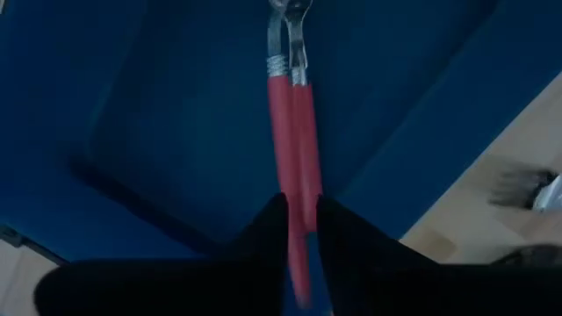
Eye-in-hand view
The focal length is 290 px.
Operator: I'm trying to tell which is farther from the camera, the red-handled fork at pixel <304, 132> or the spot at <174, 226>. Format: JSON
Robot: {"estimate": "spot at <174, 226>"}
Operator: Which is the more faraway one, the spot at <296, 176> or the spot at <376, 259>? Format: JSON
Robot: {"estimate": "spot at <296, 176>"}
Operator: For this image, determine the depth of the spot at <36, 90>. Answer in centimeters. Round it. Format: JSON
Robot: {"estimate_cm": 14}
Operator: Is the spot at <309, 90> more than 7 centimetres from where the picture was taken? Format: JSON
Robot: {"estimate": true}
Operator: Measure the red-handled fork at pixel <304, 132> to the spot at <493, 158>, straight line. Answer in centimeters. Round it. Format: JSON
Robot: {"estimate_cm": 12}
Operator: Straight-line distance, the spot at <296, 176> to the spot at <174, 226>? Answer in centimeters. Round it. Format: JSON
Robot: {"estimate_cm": 10}
